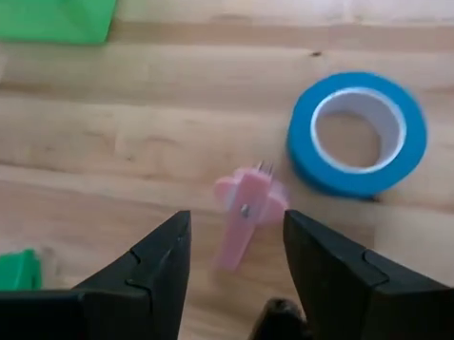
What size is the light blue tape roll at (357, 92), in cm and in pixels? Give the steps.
True span ≈ 6.1 cm
Edges: (290, 124), (425, 145)
Apparent span = √((425 − 290)² + (145 − 124)²) = 137 px
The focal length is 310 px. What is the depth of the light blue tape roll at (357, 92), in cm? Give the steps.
Depth = focal length × true span / apparent span = 310 × 6.1 / 137 = 13.8 cm
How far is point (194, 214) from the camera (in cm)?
17.4
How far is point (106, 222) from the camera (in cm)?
18.0
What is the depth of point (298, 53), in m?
0.19
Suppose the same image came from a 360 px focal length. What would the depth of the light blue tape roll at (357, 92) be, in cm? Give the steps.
Depth = focal length × true span / apparent span = 360 × 6.1 / 137 = 16.0 cm
